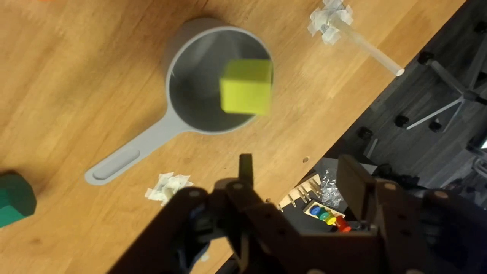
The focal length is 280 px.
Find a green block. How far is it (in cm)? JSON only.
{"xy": [17, 197], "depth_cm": 22.8}
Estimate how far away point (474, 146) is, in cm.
129.2
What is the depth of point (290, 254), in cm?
7.6
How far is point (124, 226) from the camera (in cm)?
32.6
